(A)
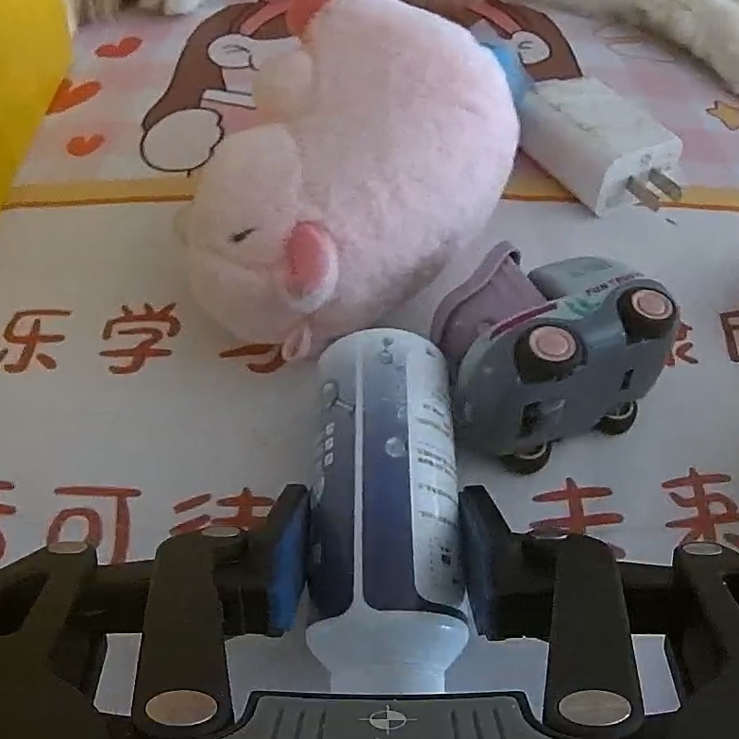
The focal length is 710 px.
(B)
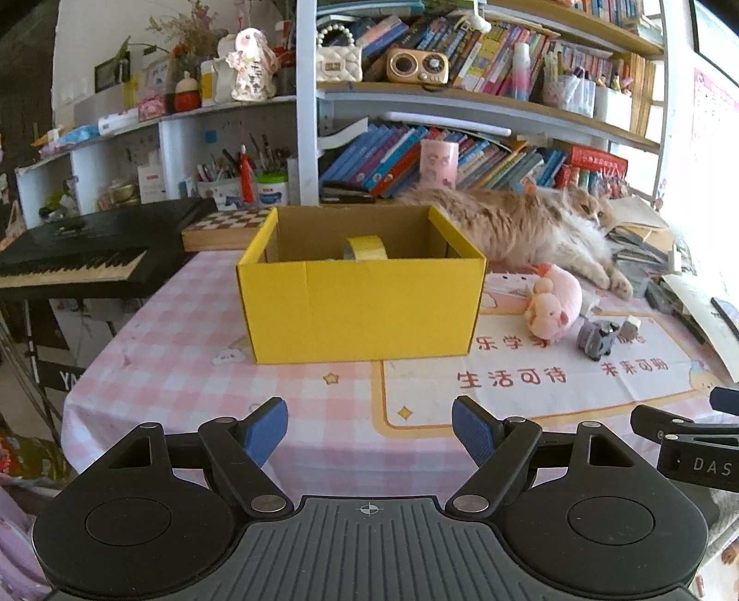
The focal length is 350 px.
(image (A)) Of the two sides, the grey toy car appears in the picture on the right.
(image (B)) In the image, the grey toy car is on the right.
